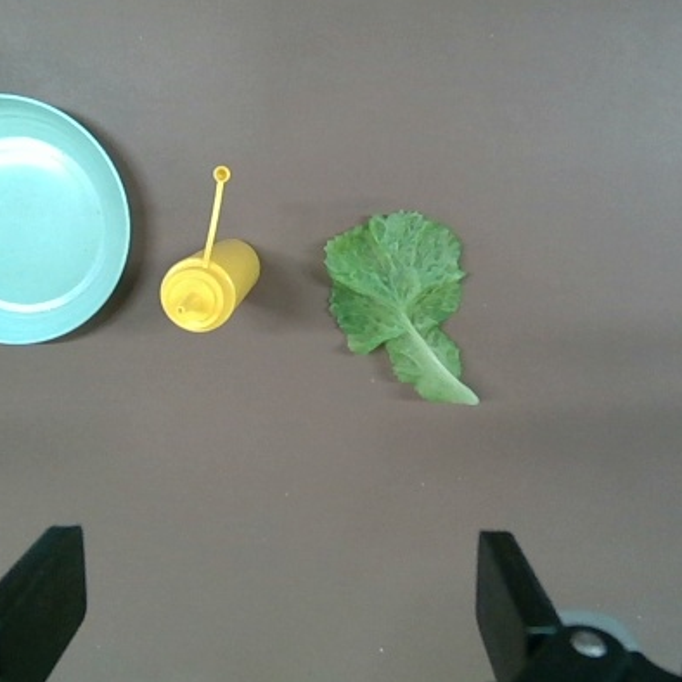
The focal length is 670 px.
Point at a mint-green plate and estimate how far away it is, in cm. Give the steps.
Position in the image: (7, 218)
Edges: (6, 94), (6, 343)
Apparent size = 343 − 94 = 249 px
True size ≈ 19.9 cm
Depth = focal length × true size / apparent size = 670 × 19.9 / 249 = 53.5 cm
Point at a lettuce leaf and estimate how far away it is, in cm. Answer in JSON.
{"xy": [400, 302], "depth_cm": 54.1}
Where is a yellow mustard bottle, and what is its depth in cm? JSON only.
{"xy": [208, 291], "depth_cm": 41.0}
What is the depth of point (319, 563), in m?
0.61
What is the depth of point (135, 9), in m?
0.53
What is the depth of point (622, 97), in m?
0.53
